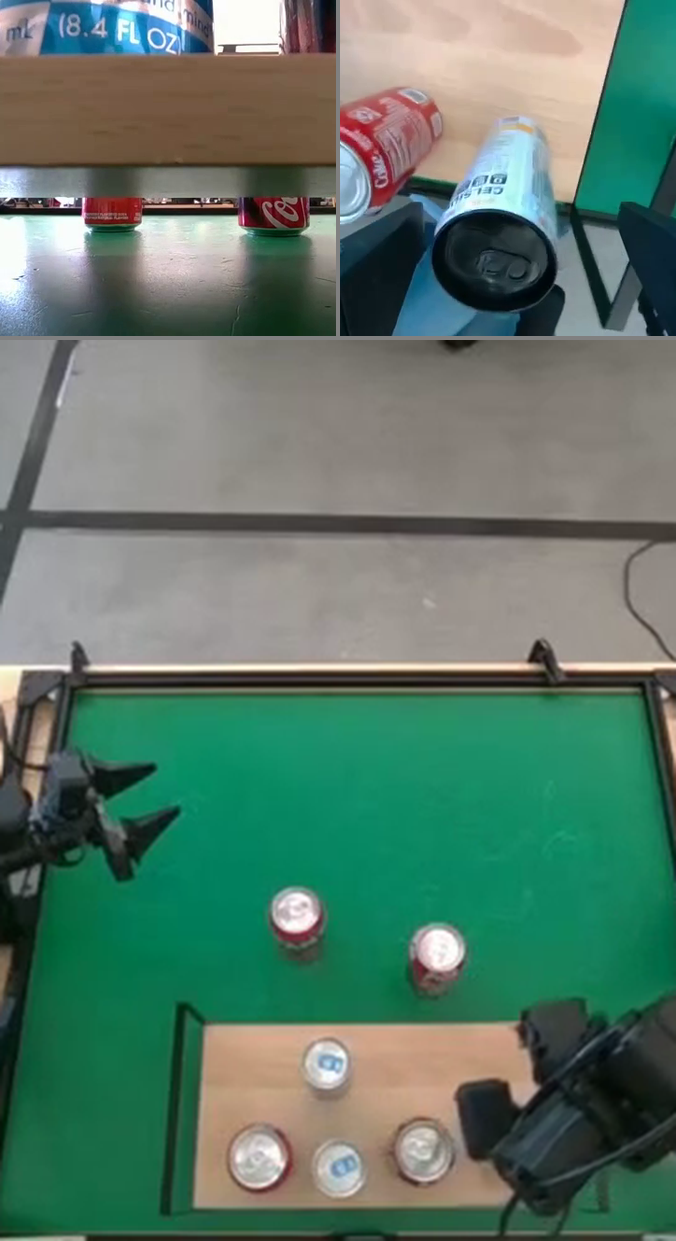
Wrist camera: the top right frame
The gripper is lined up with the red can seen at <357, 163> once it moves 8.3 centimetres to the left and 0.4 centimetres up.
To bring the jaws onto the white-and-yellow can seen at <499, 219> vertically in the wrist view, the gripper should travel 1.0 centimetres down.
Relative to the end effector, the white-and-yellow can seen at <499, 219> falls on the left.
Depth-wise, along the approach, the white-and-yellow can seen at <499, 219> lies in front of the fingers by 1.7 centimetres.
